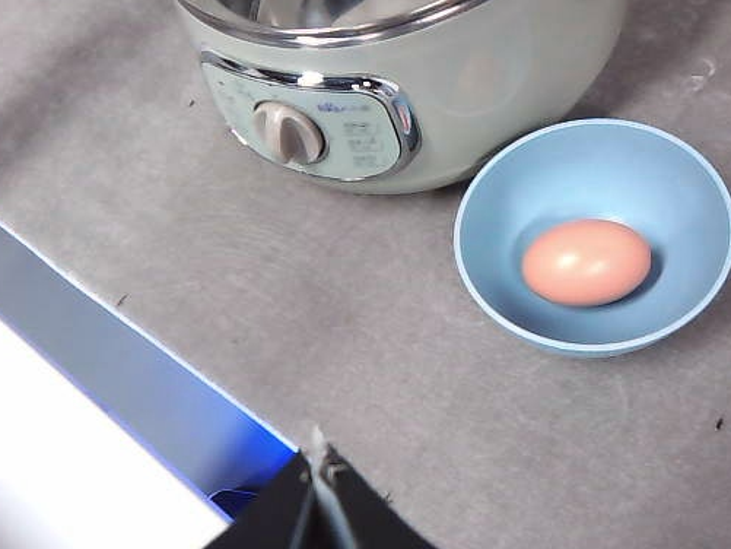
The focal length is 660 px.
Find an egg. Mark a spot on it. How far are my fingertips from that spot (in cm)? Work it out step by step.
Where the fingertips would meet: pixel (317, 463), depth ≈ 13.4 cm
Egg: pixel (587, 263), depth ≈ 32.1 cm
Ahead = object depth - fingertip depth = 32.1 - 13.4 = 18.7 cm
Right of the fingertips ≈ 13.1 cm
Down from the fingertips ≈ -6.1 cm
Distance = √(ahead² + right² + down²) = √(18.7² + 13.1² + (-6.1)²) = 23.6 cm
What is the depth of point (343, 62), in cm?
29.1
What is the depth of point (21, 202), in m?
0.50
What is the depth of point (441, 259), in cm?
38.4
